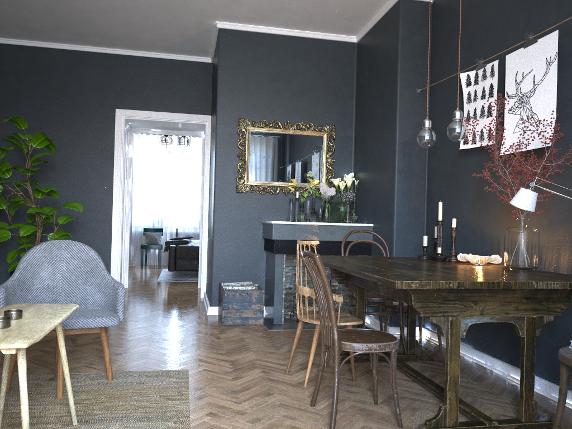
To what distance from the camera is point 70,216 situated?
5.02 meters

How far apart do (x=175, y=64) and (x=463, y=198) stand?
4.00 meters

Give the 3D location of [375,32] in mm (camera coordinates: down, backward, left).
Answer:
(-1868, -4877, -883)

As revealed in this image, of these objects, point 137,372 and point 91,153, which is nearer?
point 137,372

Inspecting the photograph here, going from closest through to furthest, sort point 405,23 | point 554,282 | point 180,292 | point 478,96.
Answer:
point 554,282
point 478,96
point 405,23
point 180,292

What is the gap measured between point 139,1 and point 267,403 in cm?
387

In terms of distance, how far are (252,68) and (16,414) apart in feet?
12.8

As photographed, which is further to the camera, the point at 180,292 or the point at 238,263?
the point at 180,292

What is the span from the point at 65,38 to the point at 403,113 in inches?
156

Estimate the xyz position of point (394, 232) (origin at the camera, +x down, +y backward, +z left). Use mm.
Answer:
(84, -4319, -947)

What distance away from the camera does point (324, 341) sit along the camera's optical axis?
7.98ft

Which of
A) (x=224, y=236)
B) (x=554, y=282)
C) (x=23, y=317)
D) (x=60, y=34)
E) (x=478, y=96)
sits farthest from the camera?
(x=60, y=34)

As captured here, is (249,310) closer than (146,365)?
No

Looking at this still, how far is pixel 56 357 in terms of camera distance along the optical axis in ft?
9.64

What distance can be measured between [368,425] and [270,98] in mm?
3702

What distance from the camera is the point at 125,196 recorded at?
6868 mm

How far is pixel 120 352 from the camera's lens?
138 inches

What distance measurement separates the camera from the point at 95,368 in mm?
3113

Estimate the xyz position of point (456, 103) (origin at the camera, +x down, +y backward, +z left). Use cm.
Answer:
(-95, -394, -135)

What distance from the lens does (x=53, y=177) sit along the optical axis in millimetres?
5843

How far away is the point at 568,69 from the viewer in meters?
2.78

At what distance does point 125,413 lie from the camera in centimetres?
240

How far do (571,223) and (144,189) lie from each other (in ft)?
29.4
